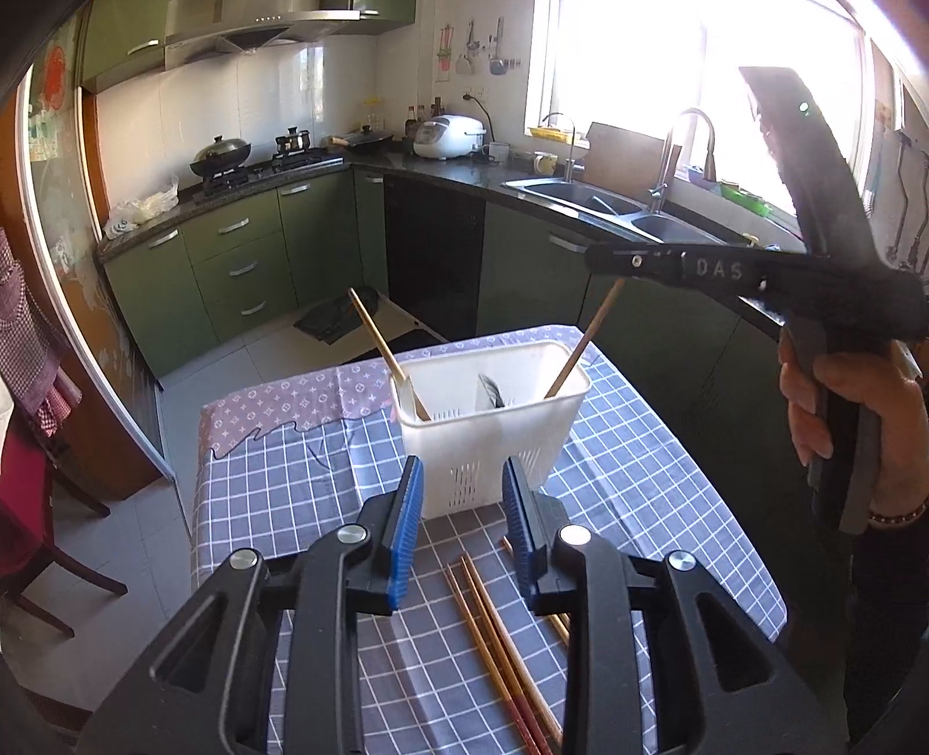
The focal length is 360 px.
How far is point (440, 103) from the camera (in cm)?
143.9
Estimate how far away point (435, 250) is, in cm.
131.5
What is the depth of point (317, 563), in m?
0.066
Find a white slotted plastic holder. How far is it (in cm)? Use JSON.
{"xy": [463, 449], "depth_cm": 25.1}
